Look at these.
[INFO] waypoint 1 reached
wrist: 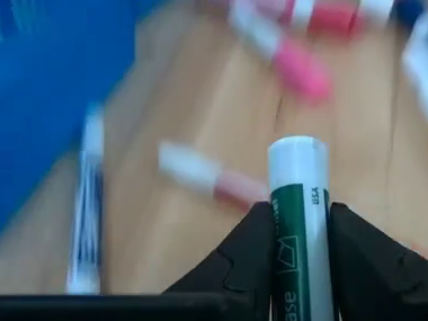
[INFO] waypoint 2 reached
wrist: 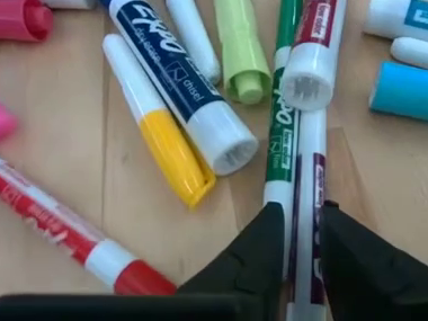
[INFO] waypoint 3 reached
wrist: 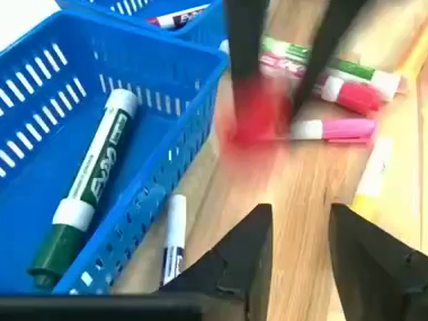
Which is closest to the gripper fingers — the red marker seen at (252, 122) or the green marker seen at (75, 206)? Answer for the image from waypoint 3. The red marker
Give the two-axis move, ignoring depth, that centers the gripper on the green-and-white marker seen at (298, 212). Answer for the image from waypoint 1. Left by 0.2 cm, up by 1.0 cm
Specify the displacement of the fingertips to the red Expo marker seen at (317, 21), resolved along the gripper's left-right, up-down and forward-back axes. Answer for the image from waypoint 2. Right by 0.5 cm, up by 5.7 cm, forward by 2.2 cm
